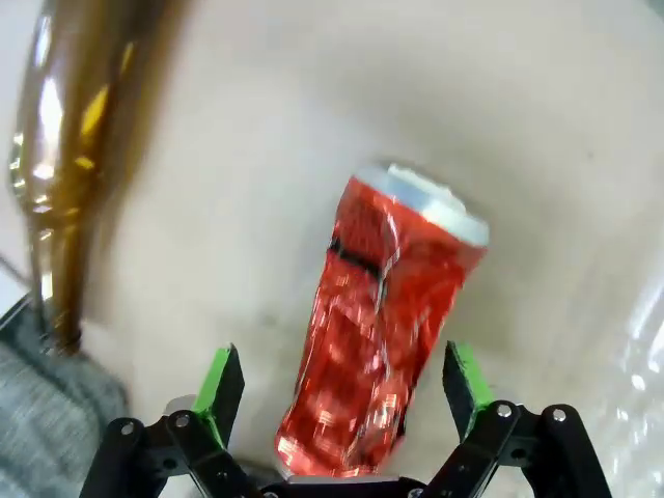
<question>What's farther from the viewpoint: the spot at (134,446) or the crushed shiny red drink can @ (379,323)? If something is missing from the image, reply 'absent'.</question>
<answer>the crushed shiny red drink can @ (379,323)</answer>
<question>From the spot at (295,306), how far is the spot at (638,225) (centimetres)?</question>
<answer>17.1 cm</answer>
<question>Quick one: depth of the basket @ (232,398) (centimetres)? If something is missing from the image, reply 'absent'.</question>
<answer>absent</answer>
<question>How far away does the spot at (26,102) sit from the point where this was shot (centimetres)?</question>
<answer>10.5 cm</answer>
